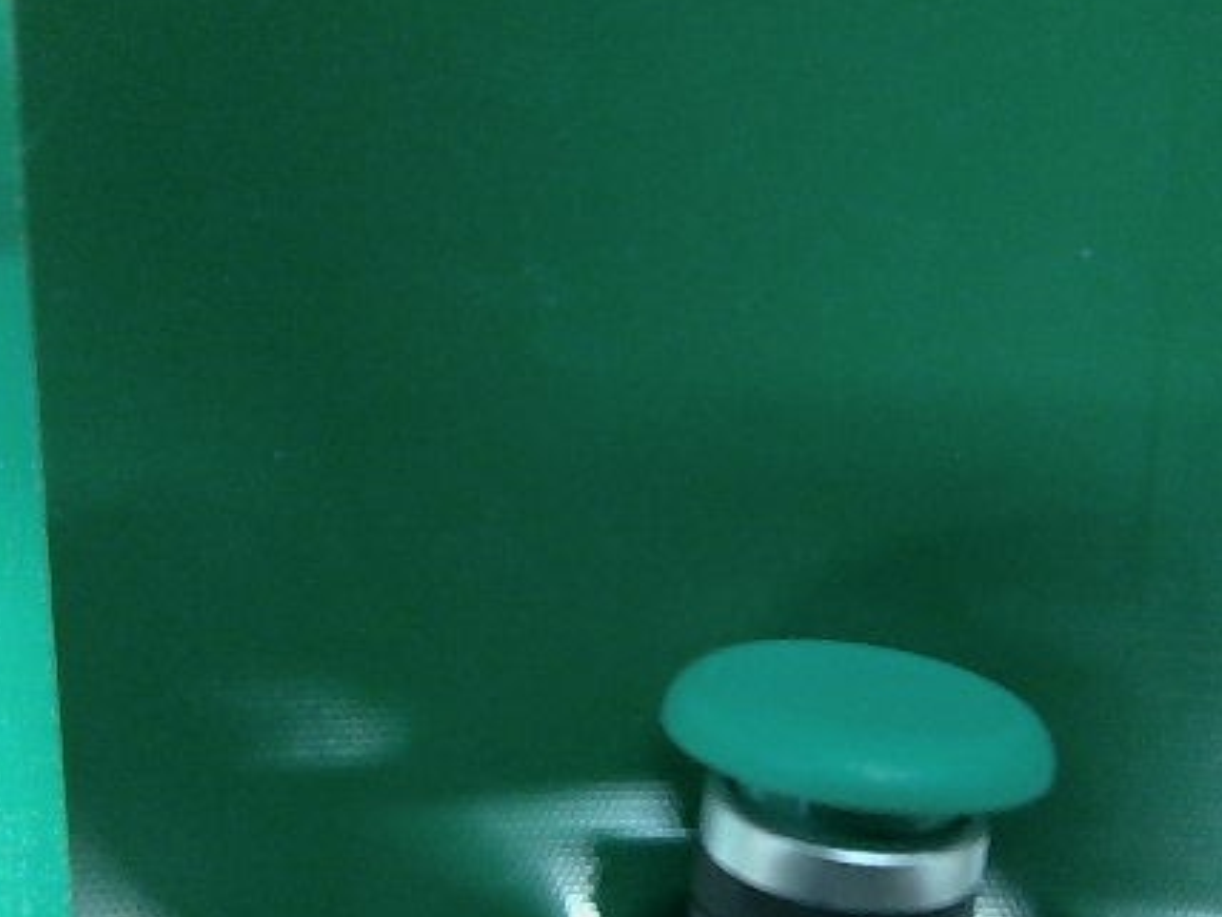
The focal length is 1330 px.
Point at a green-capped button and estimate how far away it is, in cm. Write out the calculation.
Pixel: (855, 727)
Edge pixels: (665, 695), (1053, 760)
Size in the image = √((1053 − 665)² + (760 − 695)²) = 393 px
Real size ≈ 4.1 cm
Depth = focal length × real size ÷ size in the image = 1330 × 4.1 ÷ 393 = 13.9 cm
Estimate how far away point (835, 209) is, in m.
0.137
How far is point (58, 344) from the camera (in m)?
0.134
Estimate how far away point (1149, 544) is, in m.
0.145
